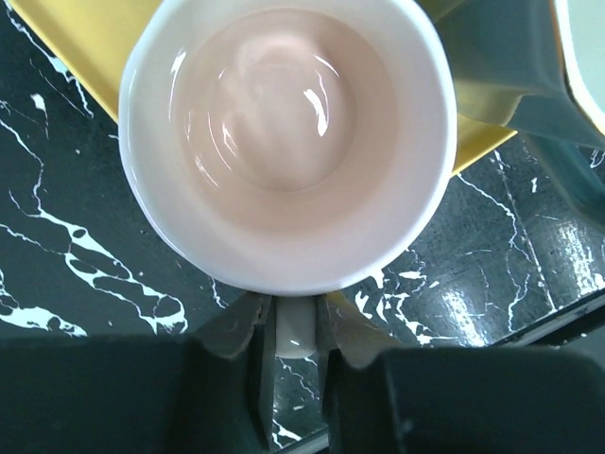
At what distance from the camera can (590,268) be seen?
22.4 centimetres

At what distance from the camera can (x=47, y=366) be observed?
0.032m

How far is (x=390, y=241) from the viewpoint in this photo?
0.353ft

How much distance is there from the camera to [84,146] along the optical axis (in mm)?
177

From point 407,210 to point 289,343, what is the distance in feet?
0.188

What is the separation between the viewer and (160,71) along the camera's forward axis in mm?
93

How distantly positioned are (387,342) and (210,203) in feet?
0.224

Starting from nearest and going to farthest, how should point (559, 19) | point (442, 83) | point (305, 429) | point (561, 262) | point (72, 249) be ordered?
point (559, 19), point (442, 83), point (72, 249), point (561, 262), point (305, 429)

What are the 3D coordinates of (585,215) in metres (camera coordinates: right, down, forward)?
(0.102, -0.006, 0.132)

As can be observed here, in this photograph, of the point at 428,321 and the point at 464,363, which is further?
the point at 428,321

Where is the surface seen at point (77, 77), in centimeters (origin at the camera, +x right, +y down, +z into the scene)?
(-9.5, -6.4, 15.2)

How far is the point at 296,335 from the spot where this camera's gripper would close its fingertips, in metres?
0.032

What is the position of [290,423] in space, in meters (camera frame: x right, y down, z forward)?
(-0.009, 0.133, 0.254)

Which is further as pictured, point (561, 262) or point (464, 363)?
point (561, 262)

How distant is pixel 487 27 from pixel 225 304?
0.592 ft

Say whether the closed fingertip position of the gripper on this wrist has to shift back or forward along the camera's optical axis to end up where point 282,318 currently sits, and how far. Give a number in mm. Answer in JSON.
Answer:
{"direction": "back", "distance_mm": 30}

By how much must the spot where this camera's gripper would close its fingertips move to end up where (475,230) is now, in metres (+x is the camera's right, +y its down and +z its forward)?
(0.099, -0.019, 0.059)

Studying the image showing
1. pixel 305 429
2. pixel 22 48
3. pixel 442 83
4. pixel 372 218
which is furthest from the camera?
pixel 305 429

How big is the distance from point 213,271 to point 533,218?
0.621 ft

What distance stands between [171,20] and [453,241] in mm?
179

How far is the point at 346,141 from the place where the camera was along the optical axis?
142mm

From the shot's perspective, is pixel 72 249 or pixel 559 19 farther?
pixel 72 249

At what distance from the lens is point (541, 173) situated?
0.199 metres

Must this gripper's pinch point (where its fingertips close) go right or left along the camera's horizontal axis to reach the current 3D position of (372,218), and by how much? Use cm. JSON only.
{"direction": "right", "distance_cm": 2.4}

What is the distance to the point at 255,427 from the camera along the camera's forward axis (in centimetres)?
7.3

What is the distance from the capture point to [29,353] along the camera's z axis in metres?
0.033

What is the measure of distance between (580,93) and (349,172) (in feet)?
0.247
